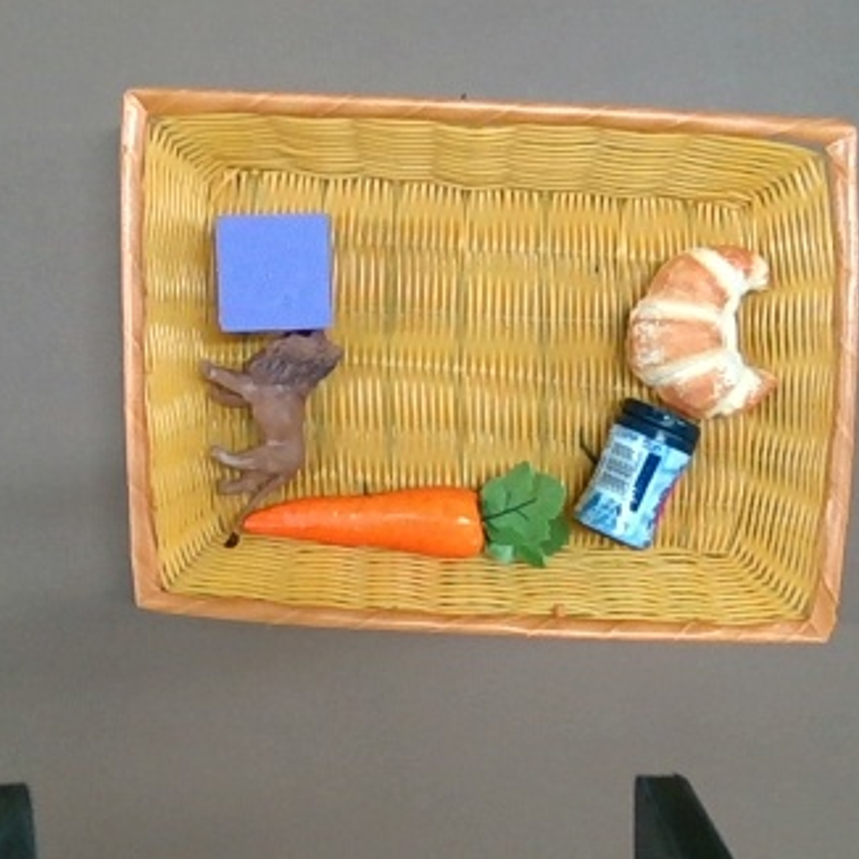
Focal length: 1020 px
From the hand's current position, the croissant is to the right.
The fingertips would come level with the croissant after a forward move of 407 mm.
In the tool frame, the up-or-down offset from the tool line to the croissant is 60 mm up.
